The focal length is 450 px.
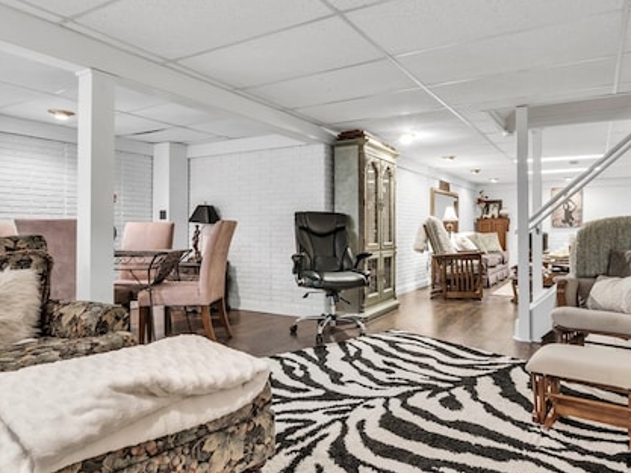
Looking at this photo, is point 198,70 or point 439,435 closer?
point 439,435

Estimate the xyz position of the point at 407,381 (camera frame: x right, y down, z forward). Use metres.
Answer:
(0.62, 0.96, 2.94)

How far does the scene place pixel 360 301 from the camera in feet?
16.6

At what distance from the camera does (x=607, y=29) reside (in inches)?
98.2

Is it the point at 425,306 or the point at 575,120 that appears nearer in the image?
the point at 575,120

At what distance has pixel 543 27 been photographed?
99.0 inches

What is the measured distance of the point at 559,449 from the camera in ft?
6.49

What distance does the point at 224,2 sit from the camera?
2.35m

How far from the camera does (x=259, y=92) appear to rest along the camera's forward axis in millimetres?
3917

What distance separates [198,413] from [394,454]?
94cm

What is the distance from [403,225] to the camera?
290 inches

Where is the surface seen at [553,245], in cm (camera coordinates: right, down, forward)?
(567, 21, 1024)

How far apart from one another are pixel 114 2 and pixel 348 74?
5.40 feet

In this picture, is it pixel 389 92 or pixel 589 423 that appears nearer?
pixel 589 423

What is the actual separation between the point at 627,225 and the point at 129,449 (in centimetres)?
354

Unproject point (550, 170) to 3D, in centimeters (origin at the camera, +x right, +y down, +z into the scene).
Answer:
(457, -129, 832)

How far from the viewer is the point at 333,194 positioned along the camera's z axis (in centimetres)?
529

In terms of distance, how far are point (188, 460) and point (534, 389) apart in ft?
5.54

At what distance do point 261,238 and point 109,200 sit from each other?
2932 millimetres

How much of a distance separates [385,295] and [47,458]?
4.60m

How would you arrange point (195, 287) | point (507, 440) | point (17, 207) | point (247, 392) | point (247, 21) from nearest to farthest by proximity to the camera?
point (247, 392) → point (507, 440) → point (247, 21) → point (195, 287) → point (17, 207)

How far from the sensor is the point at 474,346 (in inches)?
149

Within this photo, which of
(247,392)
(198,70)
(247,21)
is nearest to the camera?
(247,392)
